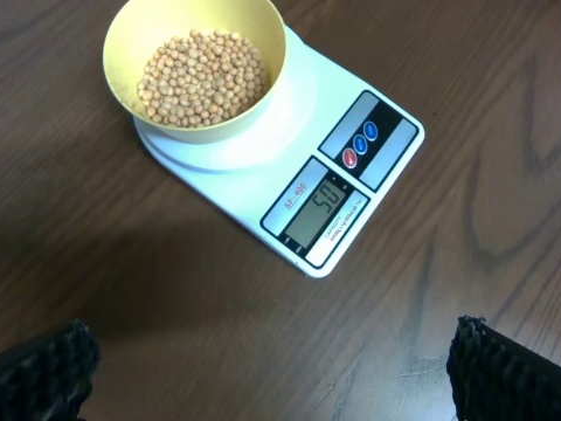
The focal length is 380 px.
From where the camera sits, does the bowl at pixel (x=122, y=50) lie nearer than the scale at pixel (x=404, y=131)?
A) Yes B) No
A)
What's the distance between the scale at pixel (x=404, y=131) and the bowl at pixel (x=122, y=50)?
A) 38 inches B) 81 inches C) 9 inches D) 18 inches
C)
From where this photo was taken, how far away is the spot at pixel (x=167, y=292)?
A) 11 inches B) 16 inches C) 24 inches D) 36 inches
A)
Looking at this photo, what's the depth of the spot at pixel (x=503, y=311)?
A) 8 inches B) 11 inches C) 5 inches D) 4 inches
B)
